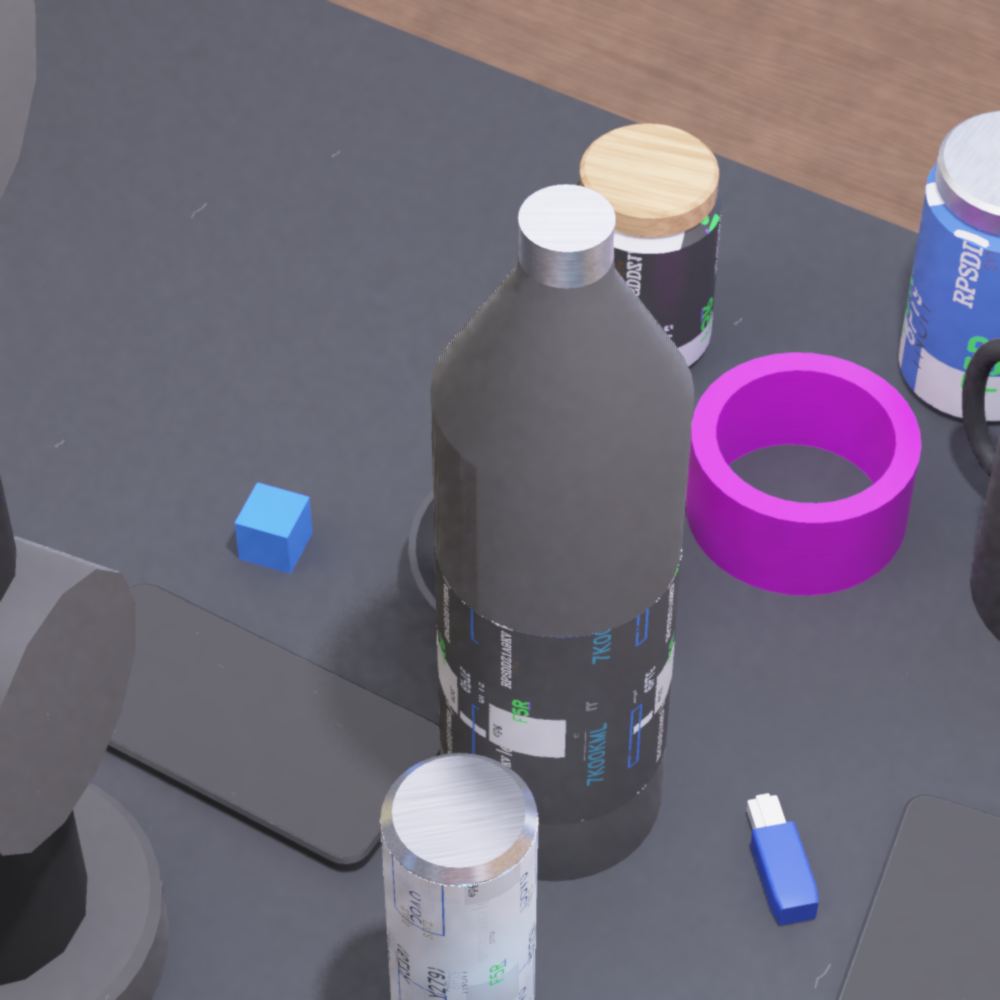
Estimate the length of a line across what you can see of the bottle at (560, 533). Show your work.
Physical span ≈ 8.6 cm
Opposite edges: (434, 533), (682, 533)
Span in the image = 682 − 434 = 248 px
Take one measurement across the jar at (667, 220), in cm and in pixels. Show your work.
Physical span ≈ 9.6 cm
Opposite edges: (625, 127), (712, 316)
Span in the image = √((712 − 625)² + (316 − 127)²) = 208 px
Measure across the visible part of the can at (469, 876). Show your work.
Physical span ≈ 5.2 cm
Opposite edges: (384, 876), (536, 876)
Span in the image = 536 − 384 = 152 px
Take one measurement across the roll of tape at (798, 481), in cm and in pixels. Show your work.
Physical span ≈ 10.7 cm
Opposite edges: (782, 593), (818, 355)
Span in the image = √((818 − 782)² + (593 − 355)²) = 241 px
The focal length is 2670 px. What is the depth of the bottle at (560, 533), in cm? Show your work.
Depth = focal length × physical span ÷ span in the image = 2670 × 8.6 ÷ 248 = 92.6 cm
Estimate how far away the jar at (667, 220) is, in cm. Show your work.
Depth = focal length × physical span ÷ span in the image = 2670 × 9.6 ÷ 208 = 123.2 cm
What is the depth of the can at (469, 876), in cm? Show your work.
Depth = focal length × physical span ÷ span in the image = 2670 × 5.2 ÷ 152 = 91.3 cm
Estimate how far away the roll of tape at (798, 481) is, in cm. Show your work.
Depth = focal length × physical span ÷ span in the image = 2670 × 10.7 ÷ 241 = 118.5 cm
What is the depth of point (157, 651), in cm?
109.9
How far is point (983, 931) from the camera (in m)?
1.012
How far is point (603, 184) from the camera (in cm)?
114.3
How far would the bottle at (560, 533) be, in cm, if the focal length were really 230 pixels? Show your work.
Depth = focal length × physical span ÷ span in the image = 230 × 8.6 ÷ 248 = 8.0 cm
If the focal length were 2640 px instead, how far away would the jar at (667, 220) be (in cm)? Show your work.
Depth = focal length × physical span ÷ span in the image = 2640 × 9.6 ÷ 208 = 121.8 cm
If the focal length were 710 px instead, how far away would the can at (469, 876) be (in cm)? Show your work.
Depth = focal length × physical span ÷ span in the image = 710 × 5.2 ÷ 152 = 24.3 cm
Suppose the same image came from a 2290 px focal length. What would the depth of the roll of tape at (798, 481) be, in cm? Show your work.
Depth = focal length × physical span ÷ span in the image = 2290 × 10.7 ÷ 241 = 101.7 cm
